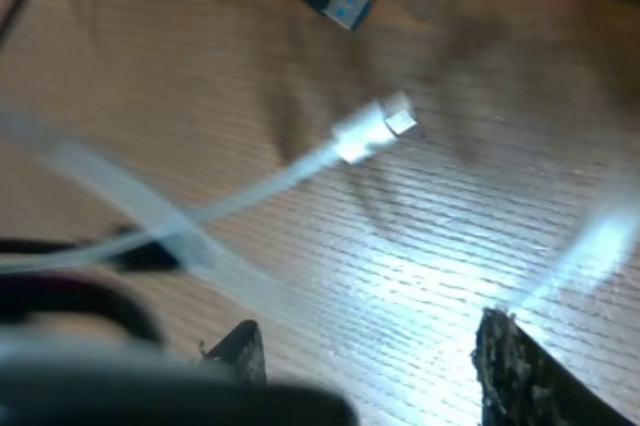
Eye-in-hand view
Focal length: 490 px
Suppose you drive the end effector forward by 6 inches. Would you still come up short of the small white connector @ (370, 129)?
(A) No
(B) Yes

A

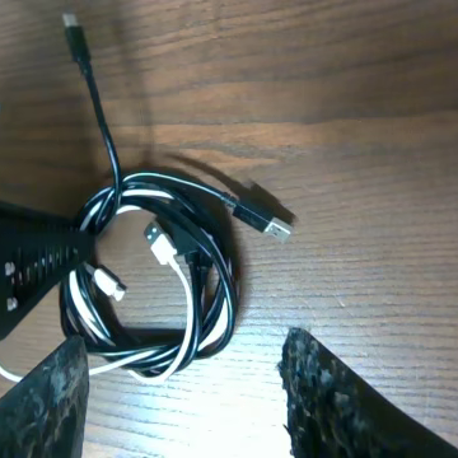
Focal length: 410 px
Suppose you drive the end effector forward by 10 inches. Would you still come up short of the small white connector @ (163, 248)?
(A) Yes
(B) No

B

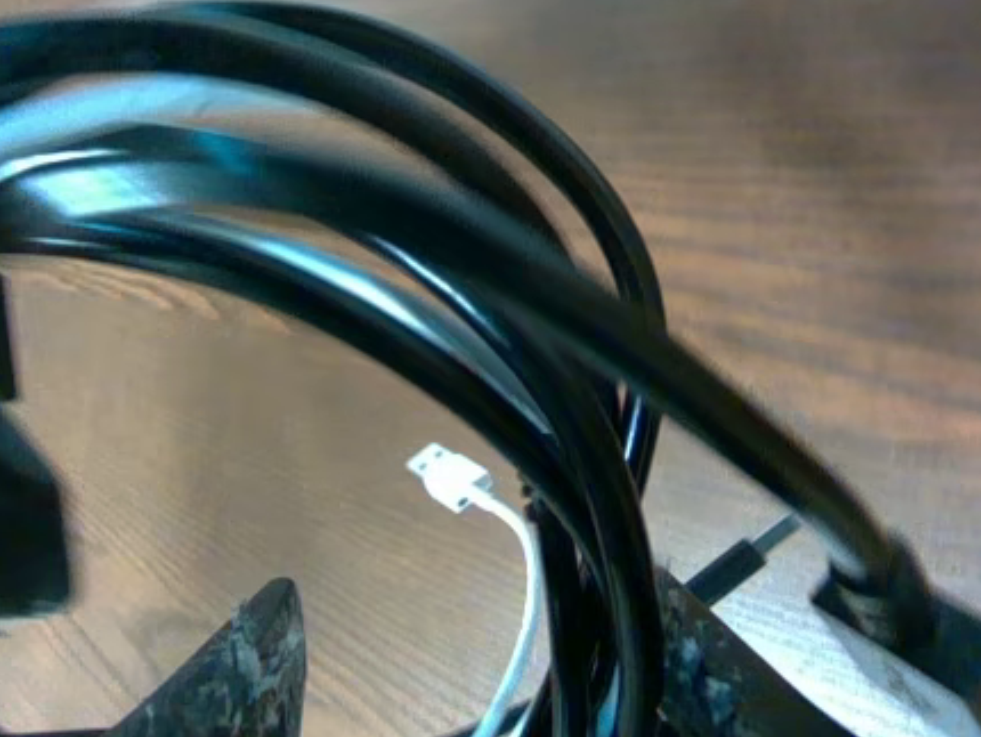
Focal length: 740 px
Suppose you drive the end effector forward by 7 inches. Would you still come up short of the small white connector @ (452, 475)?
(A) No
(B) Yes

B

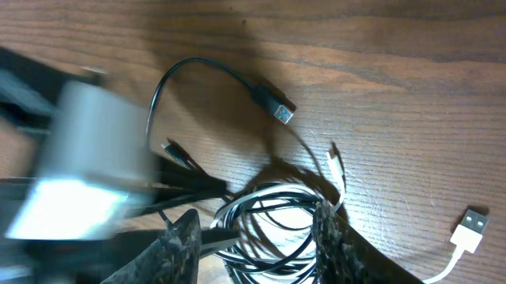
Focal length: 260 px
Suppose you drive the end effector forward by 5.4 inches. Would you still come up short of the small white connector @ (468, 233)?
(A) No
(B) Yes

A

